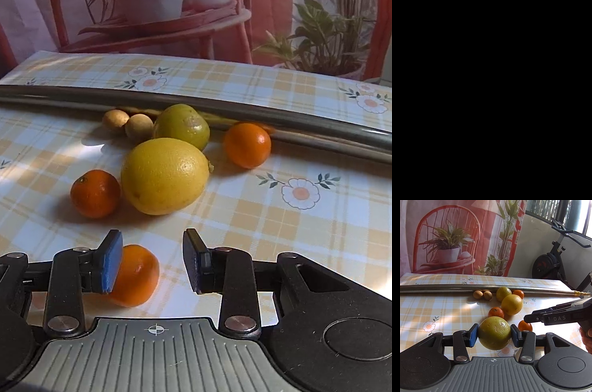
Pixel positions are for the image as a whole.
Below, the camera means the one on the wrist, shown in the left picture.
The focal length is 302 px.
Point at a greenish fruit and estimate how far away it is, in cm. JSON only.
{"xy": [182, 126], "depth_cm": 23.5}
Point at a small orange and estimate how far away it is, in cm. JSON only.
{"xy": [136, 274], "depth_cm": 16.7}
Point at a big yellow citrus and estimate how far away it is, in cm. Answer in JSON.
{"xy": [165, 176], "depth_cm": 19.5}
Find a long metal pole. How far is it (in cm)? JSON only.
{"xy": [327, 126], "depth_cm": 21.9}
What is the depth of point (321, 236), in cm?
18.5
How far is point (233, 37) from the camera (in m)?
0.627
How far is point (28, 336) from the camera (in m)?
0.048
